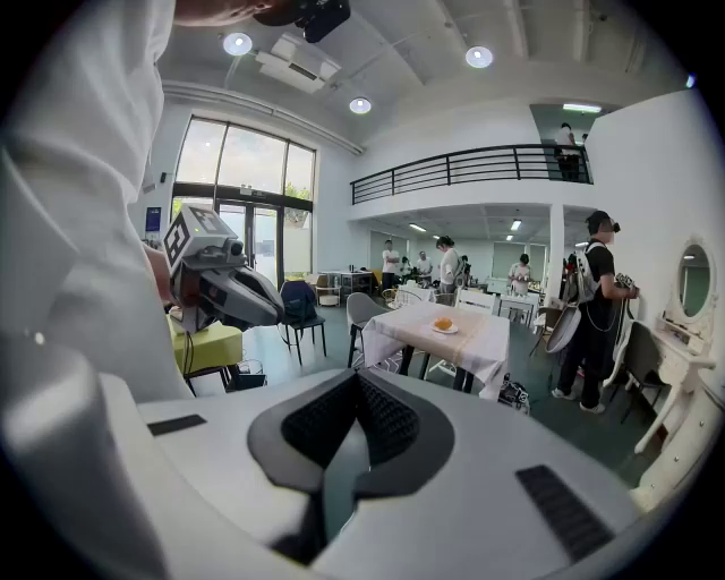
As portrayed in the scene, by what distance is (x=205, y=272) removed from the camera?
0.504ft

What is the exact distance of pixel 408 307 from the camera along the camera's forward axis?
124.2 cm

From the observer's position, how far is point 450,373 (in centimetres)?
154.0

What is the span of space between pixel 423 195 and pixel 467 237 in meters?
4.11

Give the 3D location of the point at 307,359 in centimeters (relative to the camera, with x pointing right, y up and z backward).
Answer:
(-62.6, -83.5, -181.0)

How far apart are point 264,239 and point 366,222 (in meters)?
3.54

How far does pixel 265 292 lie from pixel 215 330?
1.05 meters

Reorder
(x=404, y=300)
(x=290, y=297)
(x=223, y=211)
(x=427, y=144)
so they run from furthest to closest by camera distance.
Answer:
1. (x=427, y=144)
2. (x=223, y=211)
3. (x=404, y=300)
4. (x=290, y=297)

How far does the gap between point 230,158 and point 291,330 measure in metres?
4.07

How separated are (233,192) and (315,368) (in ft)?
13.20

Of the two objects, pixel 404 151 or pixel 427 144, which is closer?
pixel 427 144

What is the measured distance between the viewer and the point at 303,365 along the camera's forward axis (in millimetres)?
1695

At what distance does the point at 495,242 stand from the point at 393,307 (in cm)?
682.5

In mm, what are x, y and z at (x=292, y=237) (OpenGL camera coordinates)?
(-1888, 1337, -4347)

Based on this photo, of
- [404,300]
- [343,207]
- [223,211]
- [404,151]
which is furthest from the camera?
[343,207]

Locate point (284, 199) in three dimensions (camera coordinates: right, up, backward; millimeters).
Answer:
(-2004, 2242, -3918)

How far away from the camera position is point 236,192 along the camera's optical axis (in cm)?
301.2

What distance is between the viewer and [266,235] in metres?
3.81

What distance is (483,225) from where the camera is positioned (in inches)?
185.54

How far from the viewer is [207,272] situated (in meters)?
0.16

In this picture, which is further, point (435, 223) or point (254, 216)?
point (435, 223)

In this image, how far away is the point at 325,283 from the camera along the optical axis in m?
4.21

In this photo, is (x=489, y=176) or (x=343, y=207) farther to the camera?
(x=343, y=207)
